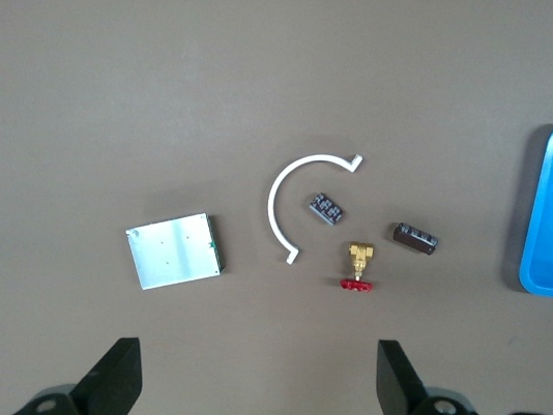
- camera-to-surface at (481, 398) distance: 0.661 m
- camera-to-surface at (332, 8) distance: 0.600 m
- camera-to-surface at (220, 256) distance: 0.660 m
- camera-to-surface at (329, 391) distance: 0.677 m
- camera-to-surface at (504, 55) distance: 0.592 m
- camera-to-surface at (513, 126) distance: 0.604 m
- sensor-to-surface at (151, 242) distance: 0.626 m
